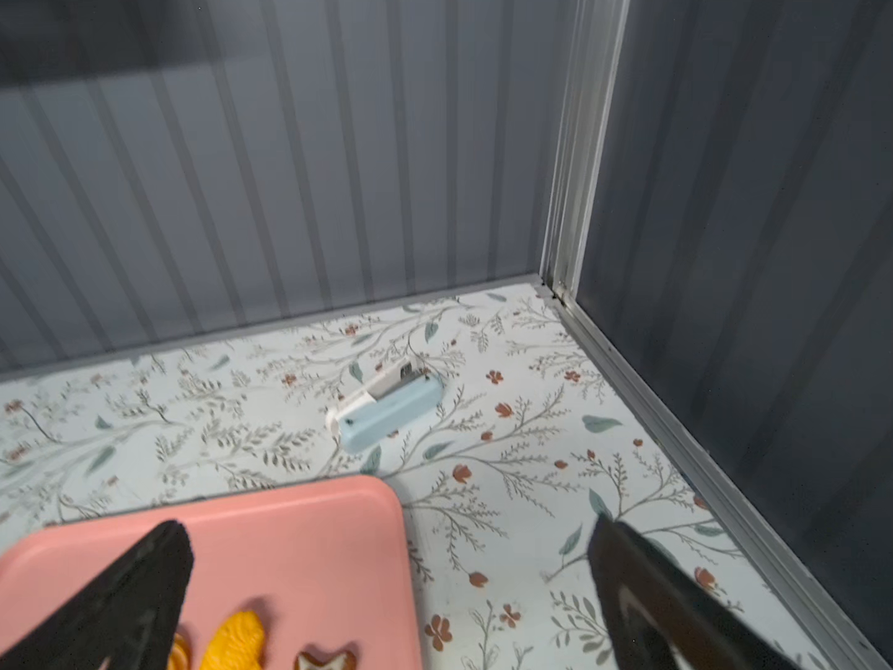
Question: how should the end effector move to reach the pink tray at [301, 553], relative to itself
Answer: left: 2.8 inches, down: 7.6 inches and forward: 5.2 inches

